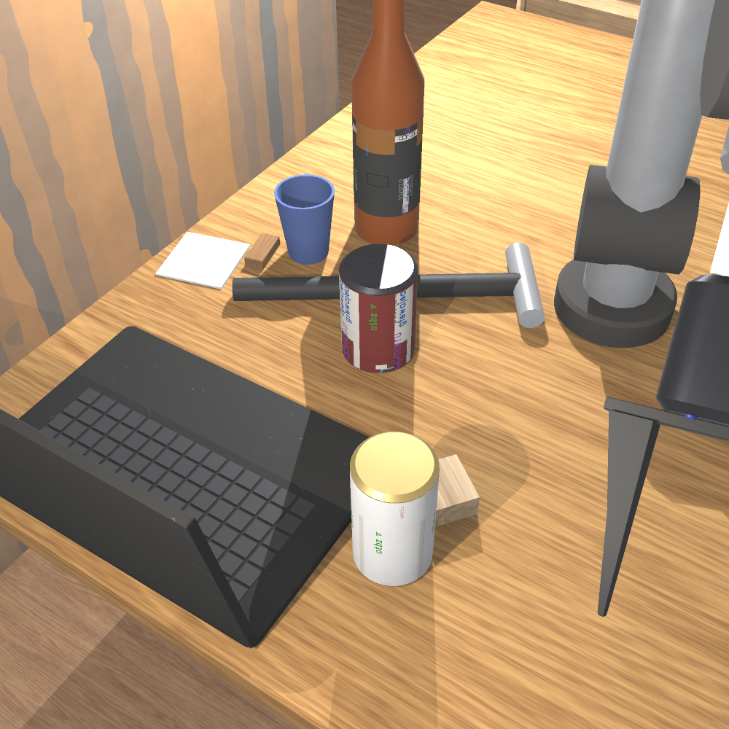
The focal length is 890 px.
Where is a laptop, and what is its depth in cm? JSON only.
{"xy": [193, 460], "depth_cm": 79.6}
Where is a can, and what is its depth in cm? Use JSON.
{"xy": [394, 507], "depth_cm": 63.7}
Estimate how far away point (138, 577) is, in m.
0.708
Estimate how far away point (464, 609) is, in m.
0.704
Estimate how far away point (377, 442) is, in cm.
66.6
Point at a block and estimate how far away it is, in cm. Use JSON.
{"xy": [262, 251], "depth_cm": 100.3}
